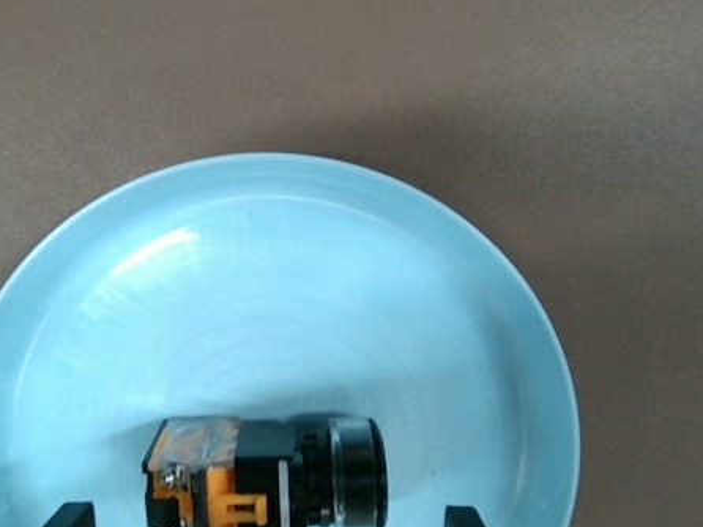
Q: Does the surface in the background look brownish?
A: Yes, it looks brownish
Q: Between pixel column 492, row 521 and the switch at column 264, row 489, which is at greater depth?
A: pixel column 492, row 521
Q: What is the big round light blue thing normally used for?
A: Serving or holding food
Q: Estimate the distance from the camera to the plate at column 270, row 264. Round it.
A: 18 centimetres
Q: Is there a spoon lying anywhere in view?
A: No, there is no spoon in view.
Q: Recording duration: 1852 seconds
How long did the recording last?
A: The recording lasted 1852 seconds.
